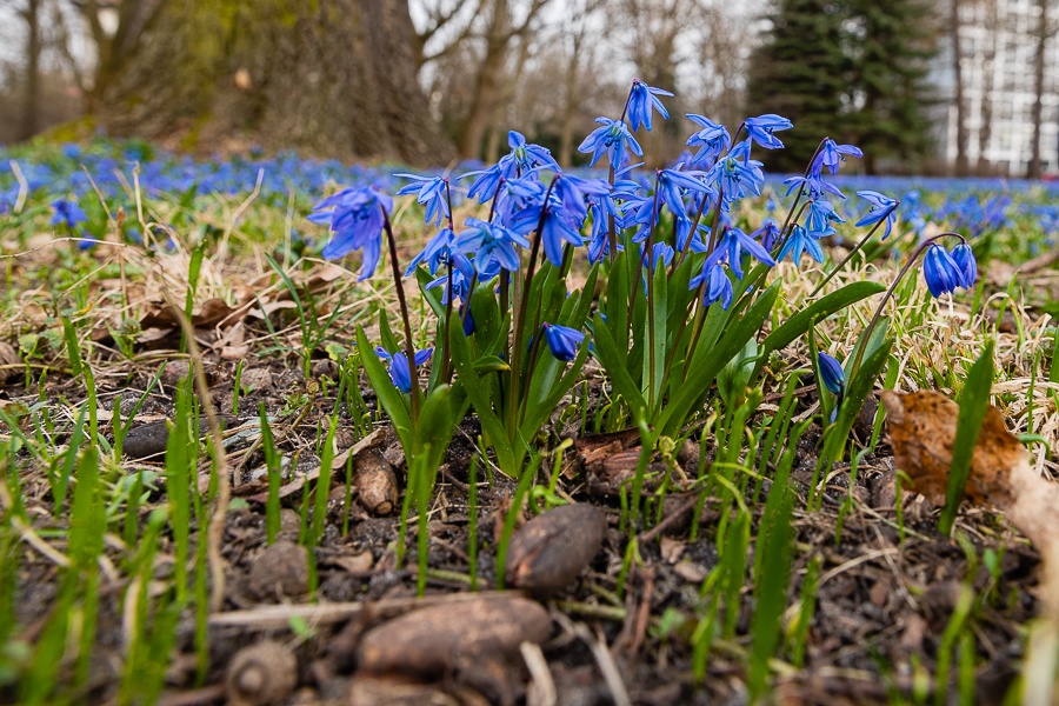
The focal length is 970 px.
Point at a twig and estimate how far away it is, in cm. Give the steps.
Pixel: (341, 610)
Edge pixels: (210, 624), (520, 593)
Apparent size = sqrt((520 - 210)^2 + (624 - 593)^2) = 312 px
True size ≈ 6.2 cm
Depth = focal length * true size / apparent size = 970 * 6.2 / 312 = 19.3 cm
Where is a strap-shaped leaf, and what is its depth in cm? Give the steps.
Pixel: (480, 398)
Edge pixels: (453, 312), (512, 472)
Apparent size = sqrt((512 - 453)^2 + (472 - 312)^2) = 171 px
True size ≈ 4.2 cm
Depth = focal length * true size / apparent size = 970 * 4.2 / 171 = 23.8 cm
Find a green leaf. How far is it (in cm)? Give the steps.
Pixel: (968, 433)
Edge pixels: (943, 532), (990, 341)
Apparent size = sqrt((990 - 943)^2 + (532 - 341)^2) = 197 px
True size ≈ 4.2 cm
Depth = focal length * true size / apparent size = 970 * 4.2 / 197 = 20.7 cm
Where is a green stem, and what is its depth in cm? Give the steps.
Pixel: (521, 318)
Edge pixels: (510, 435), (552, 179)
Apparent size = sqrt((552 - 510)^2 + (435 - 179)^2) = 259 px
True size ≈ 6.5 cm
Depth = focal length * true size / apparent size = 970 * 6.5 / 259 = 24.3 cm
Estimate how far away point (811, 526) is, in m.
0.23
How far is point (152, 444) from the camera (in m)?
0.26
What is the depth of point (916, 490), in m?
0.23
